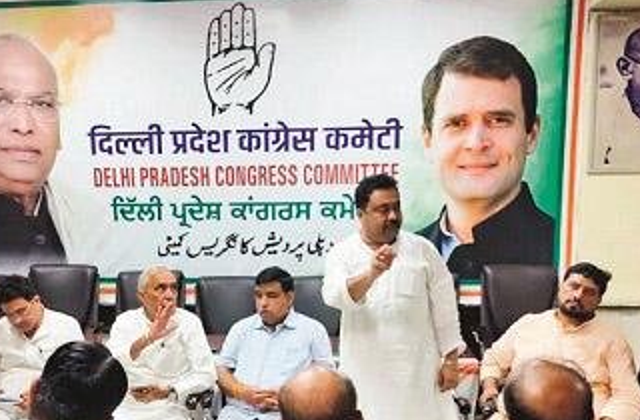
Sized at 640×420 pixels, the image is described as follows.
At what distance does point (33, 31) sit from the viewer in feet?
15.9

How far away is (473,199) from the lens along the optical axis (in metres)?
4.89

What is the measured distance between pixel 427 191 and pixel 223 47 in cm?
154

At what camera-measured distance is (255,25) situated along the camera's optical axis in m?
4.88

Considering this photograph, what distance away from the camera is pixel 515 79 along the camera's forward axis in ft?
15.8

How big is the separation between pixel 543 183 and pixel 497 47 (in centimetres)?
85

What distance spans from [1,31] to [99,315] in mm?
1898

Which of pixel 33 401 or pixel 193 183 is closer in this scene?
pixel 33 401

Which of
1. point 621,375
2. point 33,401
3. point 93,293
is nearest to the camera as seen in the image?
point 33,401

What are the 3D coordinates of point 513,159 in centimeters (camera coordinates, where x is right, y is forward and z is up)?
(113, 486, 29)

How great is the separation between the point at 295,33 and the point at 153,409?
2521 millimetres

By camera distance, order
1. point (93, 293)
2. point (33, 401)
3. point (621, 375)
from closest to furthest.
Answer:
point (33, 401) → point (621, 375) → point (93, 293)

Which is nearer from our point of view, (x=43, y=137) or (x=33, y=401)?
(x=33, y=401)

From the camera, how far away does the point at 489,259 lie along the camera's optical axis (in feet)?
16.1

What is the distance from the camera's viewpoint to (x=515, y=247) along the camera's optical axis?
193 inches

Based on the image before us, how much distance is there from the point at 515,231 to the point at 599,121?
2.54 ft

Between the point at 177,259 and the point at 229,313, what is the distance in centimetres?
90

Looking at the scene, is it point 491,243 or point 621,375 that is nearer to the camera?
point 621,375

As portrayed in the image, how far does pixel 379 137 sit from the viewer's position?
194 inches

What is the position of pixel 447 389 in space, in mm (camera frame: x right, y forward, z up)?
(482, 3041, -691)

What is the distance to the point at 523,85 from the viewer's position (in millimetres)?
4837

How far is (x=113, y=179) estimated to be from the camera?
4973 millimetres

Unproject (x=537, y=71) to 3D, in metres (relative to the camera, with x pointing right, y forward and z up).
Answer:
(1.25, 4.83, 0.80)
